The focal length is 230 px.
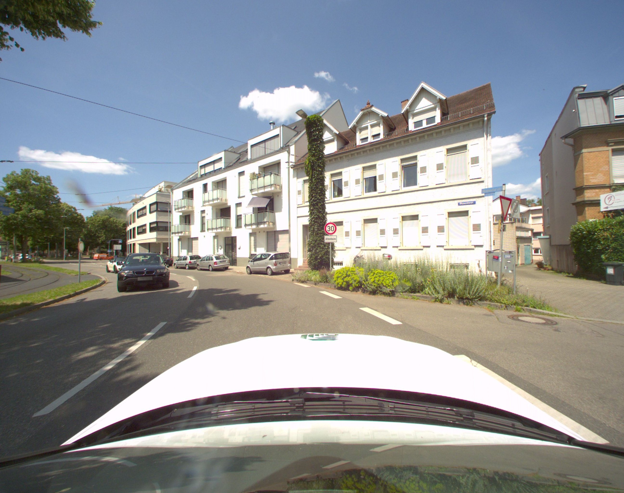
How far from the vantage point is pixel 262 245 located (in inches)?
854

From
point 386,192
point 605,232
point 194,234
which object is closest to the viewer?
point 605,232

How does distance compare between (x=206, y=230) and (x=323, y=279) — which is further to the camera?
(x=206, y=230)

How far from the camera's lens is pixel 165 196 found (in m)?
36.6

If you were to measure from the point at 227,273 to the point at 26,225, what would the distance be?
5004 centimetres

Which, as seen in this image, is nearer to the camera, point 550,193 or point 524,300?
point 524,300

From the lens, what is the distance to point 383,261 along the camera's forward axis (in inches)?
383

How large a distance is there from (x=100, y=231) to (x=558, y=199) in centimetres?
10586

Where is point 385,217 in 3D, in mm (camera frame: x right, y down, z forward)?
(4480, -1746, 15154)

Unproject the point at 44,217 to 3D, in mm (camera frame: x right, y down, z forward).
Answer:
(-51187, -5125, 43983)

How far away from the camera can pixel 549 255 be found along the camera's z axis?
19.9m

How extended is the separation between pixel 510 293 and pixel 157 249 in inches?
1875

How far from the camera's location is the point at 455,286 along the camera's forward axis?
6647 mm

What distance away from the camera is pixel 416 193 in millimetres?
14190

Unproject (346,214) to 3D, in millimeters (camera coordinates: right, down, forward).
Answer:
(2179, -2182, 16785)

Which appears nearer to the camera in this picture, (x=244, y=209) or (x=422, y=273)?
(x=422, y=273)

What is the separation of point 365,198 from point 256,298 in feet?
36.1

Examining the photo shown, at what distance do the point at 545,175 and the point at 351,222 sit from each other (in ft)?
64.1

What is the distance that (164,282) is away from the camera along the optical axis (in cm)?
1032

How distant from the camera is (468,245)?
12746 millimetres

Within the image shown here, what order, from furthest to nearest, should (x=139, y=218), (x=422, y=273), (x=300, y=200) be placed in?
1. (x=139, y=218)
2. (x=300, y=200)
3. (x=422, y=273)

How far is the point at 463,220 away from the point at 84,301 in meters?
17.2

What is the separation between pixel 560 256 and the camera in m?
17.4
